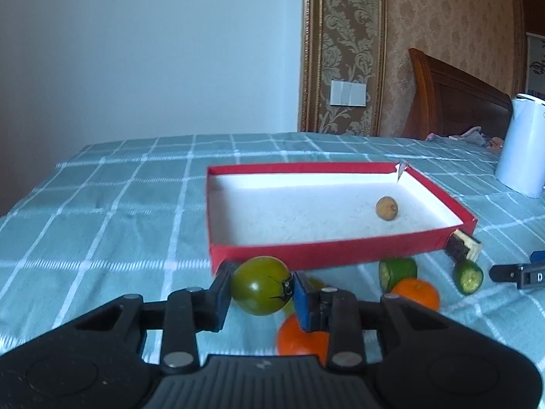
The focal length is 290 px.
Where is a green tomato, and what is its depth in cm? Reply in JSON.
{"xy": [260, 285], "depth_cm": 13.8}
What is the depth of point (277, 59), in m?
0.885
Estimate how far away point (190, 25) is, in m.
0.724
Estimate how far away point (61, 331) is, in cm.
6.0
